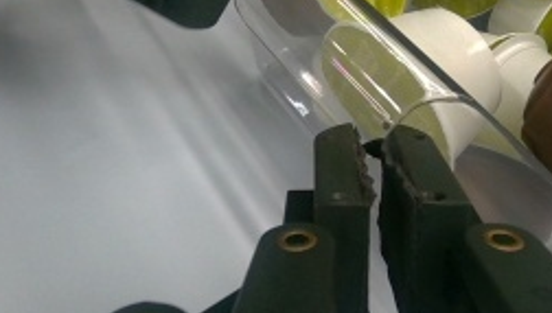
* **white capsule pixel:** 456,60
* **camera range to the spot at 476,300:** 6 centimetres
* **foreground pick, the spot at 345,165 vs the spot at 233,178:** the spot at 345,165
